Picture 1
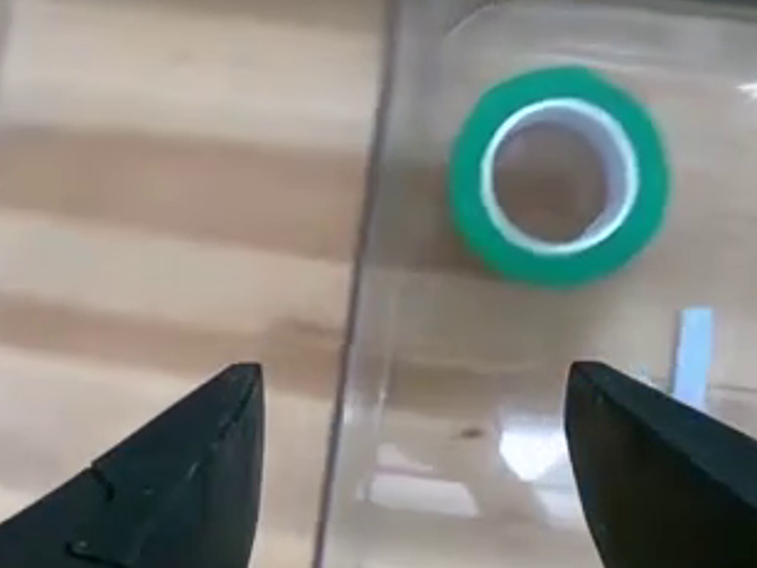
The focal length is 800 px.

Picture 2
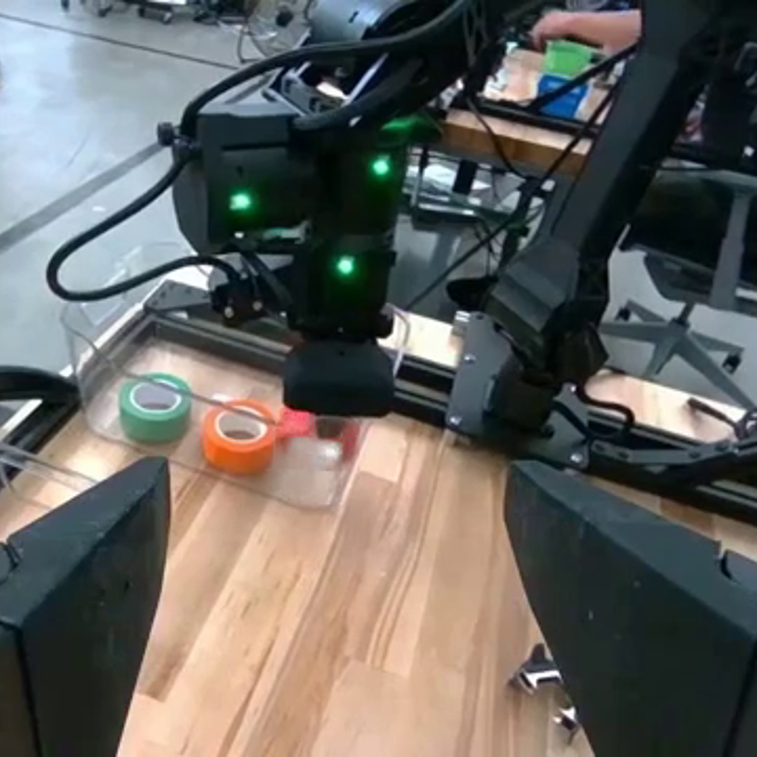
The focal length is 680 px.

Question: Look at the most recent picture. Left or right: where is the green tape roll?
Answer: Left

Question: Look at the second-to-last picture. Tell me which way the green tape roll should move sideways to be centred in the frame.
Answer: Left

